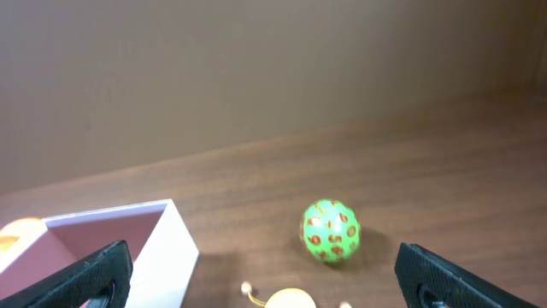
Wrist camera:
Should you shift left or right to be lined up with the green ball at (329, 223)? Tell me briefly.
Right, judging by the image.

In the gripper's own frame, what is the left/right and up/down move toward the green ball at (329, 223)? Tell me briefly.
Shift 58 mm right and 110 mm down.

